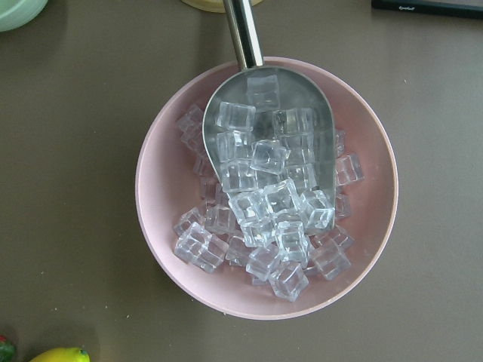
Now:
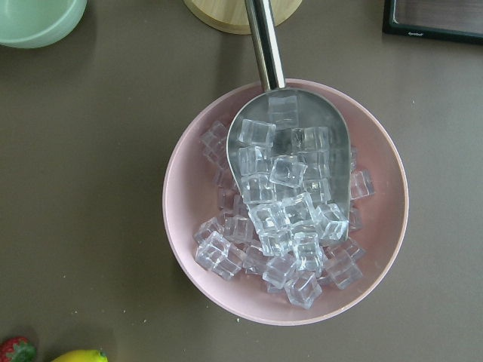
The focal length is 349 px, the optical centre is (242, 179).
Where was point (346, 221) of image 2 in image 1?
[332, 208]
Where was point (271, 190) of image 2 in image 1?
[252, 177]
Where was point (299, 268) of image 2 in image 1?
[283, 259]
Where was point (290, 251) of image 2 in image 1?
[274, 241]
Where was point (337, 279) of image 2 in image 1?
[324, 269]
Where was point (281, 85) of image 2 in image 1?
[259, 63]
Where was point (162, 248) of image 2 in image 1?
[144, 241]
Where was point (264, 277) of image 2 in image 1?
[247, 270]
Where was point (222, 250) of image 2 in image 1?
[202, 242]
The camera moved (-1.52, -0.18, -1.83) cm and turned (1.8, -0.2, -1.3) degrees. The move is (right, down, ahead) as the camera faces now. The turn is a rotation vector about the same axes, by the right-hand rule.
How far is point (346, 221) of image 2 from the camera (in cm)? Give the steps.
In image 1: (332, 208)
Lens distortion: small
Without the rotation = (332, 208) rotated by (-1.8, 0.2, 1.3) degrees = (333, 221)
Parallax in x = 333 - 346 = -13 px
Pixels from centre = 333 - 242 = 91 px
Depth = (focal length * move right - pixels from centre * move ahead) / parallax = (349 * (-1.52) - 91 * (-1.83)) / (-13) = (-530.48 - (-166.53)) / (-13) = -363.95 / (-13) = 28.0 cm
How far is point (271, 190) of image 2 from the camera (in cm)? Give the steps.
In image 1: (252, 177)
Lens distortion: small
Without the rotation = (252, 177) rotated by (-1.8, 0.2, 1.3) degrees = (253, 188)
Parallax in x = 253 - 271 = -18 px
Pixels from centre = 253 - 242 = 11 px
Depth = (focal length * move right - pixels from centre * move ahead) / parallax = (349 * (-1.52) - 11 * (-1.83)) / (-18) = (-530.48 - (-20.13)) / (-18) = -510.35 / (-18) = 28.4 cm
